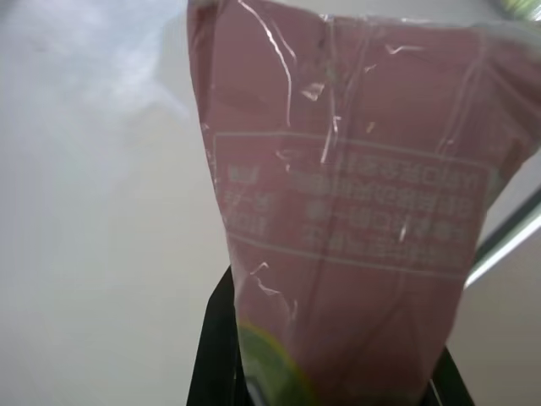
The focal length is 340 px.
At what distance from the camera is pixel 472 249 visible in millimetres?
62

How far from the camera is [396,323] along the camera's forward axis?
2.35 inches

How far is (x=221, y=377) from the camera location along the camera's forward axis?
61 millimetres

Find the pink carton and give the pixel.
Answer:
(355, 211)
